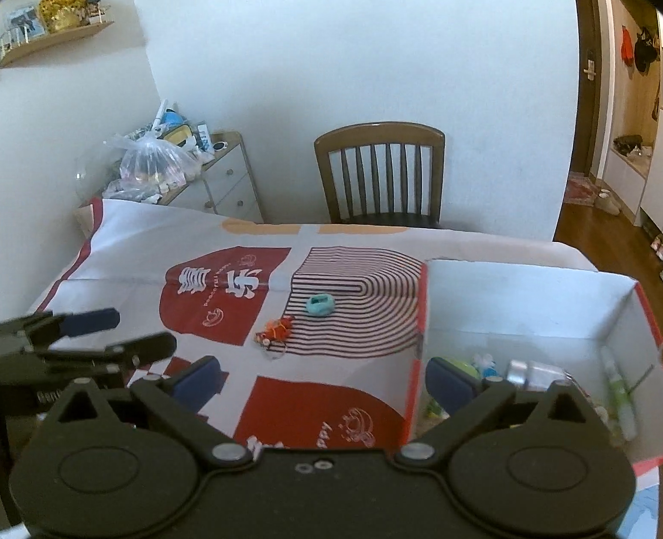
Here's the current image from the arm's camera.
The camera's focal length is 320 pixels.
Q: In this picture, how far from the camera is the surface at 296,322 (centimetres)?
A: Around 42.5 cm
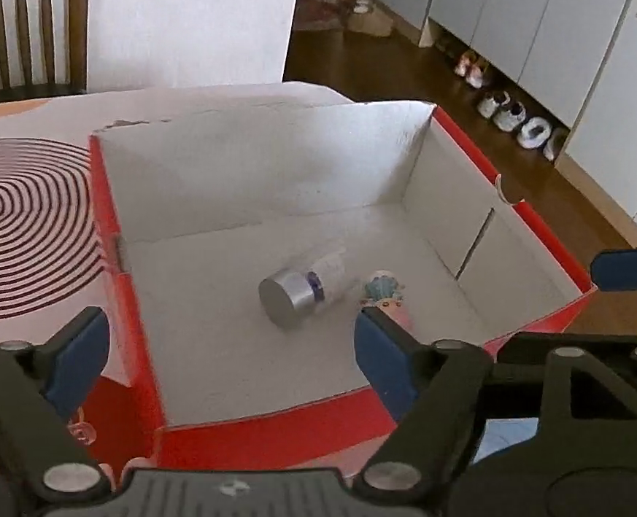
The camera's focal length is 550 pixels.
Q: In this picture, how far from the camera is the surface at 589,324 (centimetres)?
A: Around 154.7 cm
